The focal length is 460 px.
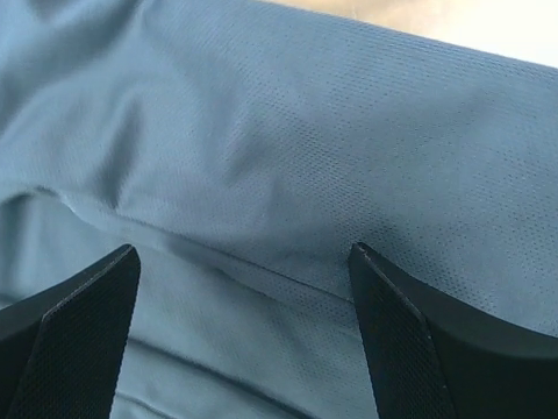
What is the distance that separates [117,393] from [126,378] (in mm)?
10

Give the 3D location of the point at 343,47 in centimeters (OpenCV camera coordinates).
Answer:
(2.0, -5.1, 14.3)

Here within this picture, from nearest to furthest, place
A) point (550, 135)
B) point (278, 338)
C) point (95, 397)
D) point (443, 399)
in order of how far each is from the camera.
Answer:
1. point (443, 399)
2. point (95, 397)
3. point (550, 135)
4. point (278, 338)

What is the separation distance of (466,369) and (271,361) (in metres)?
0.110

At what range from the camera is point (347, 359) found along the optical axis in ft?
0.525

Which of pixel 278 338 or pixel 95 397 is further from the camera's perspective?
pixel 278 338

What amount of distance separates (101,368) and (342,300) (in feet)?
0.256

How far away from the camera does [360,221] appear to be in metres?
0.149

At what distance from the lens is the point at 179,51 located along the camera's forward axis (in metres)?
0.158

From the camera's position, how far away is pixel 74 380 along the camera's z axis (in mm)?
100

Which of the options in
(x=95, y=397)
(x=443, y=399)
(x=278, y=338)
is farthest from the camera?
(x=278, y=338)

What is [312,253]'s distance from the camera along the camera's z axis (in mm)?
156

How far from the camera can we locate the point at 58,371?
0.092m

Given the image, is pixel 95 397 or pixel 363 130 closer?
pixel 95 397

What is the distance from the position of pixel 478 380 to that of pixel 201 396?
133mm

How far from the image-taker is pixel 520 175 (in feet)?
0.444

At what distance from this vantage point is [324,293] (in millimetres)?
157

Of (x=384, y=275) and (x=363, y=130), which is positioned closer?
(x=384, y=275)

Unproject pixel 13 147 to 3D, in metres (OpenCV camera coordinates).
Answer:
(-0.105, -0.024, 0.174)

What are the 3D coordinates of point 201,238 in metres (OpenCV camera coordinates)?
(-0.028, 0.010, 0.164)

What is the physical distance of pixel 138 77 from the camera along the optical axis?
0.163 metres

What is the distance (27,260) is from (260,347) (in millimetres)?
109

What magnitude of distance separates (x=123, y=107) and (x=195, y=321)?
85mm
